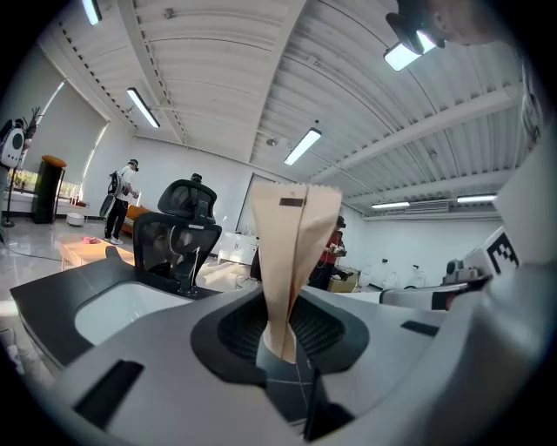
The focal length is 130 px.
> Camera-wise, the spot at column 217, row 277 or the spot at column 355, row 219, which is closer?
A) the spot at column 355, row 219
B) the spot at column 217, row 277
B) the spot at column 217, row 277
> What distance is the spot at column 197, row 231 from the camera at?
A) 168 cm
B) 120 cm
C) 85 cm
D) 61 cm
D) 61 cm
> How far off is the spot at column 376, row 253 from whoever took this picture?
A) 412 cm
B) 795 cm
A) 412 cm
